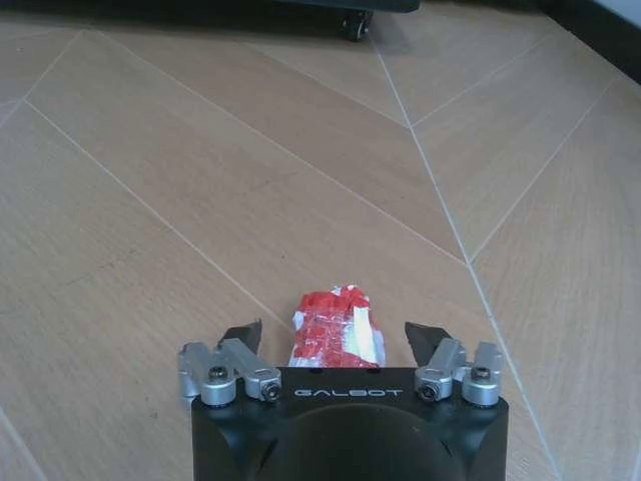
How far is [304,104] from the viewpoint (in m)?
0.44

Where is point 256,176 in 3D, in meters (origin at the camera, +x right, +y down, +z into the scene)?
(-0.051, -0.059, 0.344)

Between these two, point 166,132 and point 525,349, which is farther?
point 166,132

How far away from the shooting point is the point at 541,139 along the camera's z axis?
1.497 feet

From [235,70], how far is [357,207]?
26.4 centimetres

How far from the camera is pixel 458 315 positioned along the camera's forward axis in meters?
0.27

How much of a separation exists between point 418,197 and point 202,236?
190 millimetres

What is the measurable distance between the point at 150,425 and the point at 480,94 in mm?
525

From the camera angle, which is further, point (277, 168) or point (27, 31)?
point (27, 31)

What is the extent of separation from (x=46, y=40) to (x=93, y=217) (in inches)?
12.87

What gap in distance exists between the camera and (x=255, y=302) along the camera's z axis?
25.9 centimetres

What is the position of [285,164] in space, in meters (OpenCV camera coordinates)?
(-0.027, -0.073, 0.361)

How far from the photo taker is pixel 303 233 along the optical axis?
305mm

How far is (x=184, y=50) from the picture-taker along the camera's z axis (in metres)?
0.49

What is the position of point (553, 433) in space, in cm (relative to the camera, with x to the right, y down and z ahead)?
(13.7, 10.9, 22.4)

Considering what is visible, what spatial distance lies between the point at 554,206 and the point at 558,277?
0.310ft

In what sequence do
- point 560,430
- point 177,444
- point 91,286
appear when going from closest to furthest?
point 177,444, point 560,430, point 91,286

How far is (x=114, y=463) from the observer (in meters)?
0.19

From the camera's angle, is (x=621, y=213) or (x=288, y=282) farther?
(x=621, y=213)

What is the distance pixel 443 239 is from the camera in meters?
0.32

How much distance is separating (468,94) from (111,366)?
50.5 cm

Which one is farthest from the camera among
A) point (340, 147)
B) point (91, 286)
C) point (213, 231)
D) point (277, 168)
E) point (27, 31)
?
point (27, 31)

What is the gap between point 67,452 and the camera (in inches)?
7.42
